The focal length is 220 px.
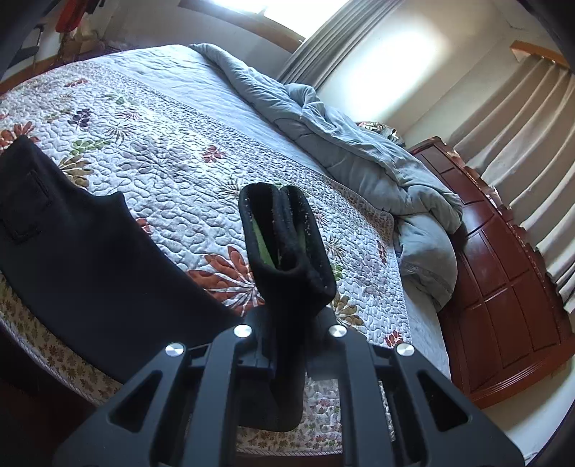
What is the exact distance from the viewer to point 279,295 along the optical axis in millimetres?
82

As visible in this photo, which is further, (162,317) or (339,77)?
(339,77)

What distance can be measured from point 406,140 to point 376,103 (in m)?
0.466

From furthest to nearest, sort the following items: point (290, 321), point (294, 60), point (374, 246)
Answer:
point (294, 60) → point (374, 246) → point (290, 321)

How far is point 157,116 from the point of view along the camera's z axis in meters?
0.482

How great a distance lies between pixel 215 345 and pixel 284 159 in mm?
719

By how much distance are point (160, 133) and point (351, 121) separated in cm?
104.4

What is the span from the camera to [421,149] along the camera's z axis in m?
1.453

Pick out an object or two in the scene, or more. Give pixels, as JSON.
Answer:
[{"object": "leg cuffs", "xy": [283, 230]}]

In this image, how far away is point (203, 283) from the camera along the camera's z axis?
305 millimetres

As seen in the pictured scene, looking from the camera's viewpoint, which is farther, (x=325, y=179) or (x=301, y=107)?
(x=301, y=107)

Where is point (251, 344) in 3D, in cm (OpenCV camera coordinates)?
(-1.4, 4.1, 7.6)

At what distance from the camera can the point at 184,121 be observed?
1.791 feet

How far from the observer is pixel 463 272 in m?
0.781

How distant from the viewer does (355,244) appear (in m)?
0.633

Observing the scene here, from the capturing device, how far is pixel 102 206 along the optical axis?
23.7 cm

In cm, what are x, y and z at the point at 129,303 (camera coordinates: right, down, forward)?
(-20.0, 8.5, 21.4)

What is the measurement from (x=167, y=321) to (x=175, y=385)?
22.8 centimetres
